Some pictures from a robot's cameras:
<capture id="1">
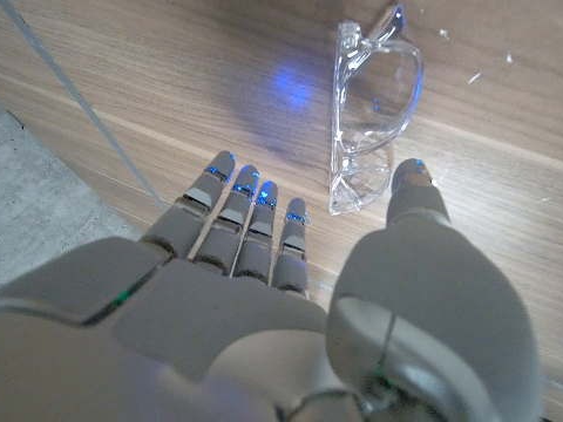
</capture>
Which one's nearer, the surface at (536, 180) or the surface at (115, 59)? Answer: the surface at (536, 180)
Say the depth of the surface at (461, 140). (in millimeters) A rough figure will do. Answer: roughly 146 mm
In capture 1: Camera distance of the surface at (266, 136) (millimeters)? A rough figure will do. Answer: roughly 219 mm
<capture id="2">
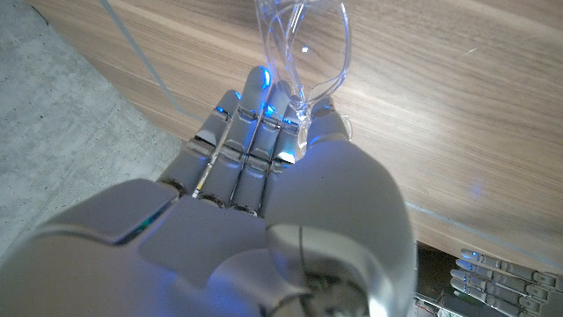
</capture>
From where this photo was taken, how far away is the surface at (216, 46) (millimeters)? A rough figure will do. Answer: roughly 259 mm
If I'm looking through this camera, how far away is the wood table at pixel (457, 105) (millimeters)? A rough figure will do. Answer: roughly 199 mm
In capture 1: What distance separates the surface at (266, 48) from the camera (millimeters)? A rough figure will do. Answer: roughly 158 mm
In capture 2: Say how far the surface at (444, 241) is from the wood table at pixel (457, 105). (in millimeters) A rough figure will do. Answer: roughly 545 mm
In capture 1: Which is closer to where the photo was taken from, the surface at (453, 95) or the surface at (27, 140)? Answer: the surface at (453, 95)
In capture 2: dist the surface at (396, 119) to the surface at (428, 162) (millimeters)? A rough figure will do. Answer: roughly 104 mm
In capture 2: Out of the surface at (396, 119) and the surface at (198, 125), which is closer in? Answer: the surface at (396, 119)
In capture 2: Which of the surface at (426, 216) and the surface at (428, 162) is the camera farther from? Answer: the surface at (426, 216)
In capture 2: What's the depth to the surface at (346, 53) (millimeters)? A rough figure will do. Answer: roughly 197 mm
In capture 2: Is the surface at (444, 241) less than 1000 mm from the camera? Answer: yes
